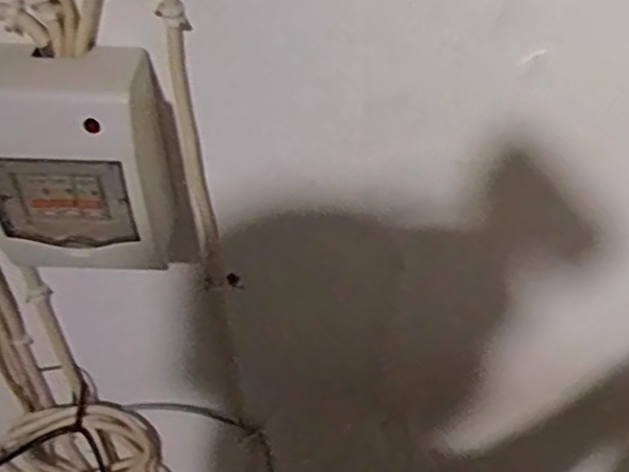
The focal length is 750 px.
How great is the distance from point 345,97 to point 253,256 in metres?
0.187

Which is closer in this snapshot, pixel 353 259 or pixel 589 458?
pixel 353 259

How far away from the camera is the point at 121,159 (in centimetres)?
53.6

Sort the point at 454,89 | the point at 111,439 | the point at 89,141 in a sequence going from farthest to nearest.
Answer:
the point at 111,439, the point at 454,89, the point at 89,141

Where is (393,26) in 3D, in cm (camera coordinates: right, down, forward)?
(5.9, -15.5, 55.7)

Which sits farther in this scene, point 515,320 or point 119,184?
point 515,320

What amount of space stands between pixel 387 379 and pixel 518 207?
27.8 cm

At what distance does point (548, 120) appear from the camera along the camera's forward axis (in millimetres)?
593

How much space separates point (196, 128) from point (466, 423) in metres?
0.516

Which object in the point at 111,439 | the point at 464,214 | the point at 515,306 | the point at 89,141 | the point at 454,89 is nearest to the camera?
the point at 89,141

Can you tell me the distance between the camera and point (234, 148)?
0.620 metres

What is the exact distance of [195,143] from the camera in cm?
61.8

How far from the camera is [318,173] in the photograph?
2.072 ft

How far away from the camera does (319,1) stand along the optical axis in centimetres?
54.5

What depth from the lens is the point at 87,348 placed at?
2.659 feet

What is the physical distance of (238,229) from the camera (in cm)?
67.4

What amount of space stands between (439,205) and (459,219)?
0.094ft

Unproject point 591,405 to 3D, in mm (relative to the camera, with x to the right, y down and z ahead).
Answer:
(326, 199, 878)

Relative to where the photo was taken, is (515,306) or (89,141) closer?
(89,141)

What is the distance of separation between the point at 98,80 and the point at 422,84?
0.239 metres

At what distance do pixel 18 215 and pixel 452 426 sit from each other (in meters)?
0.570

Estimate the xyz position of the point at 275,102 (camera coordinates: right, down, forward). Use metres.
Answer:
(-0.030, -0.105, 0.597)

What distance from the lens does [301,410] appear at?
0.884 m
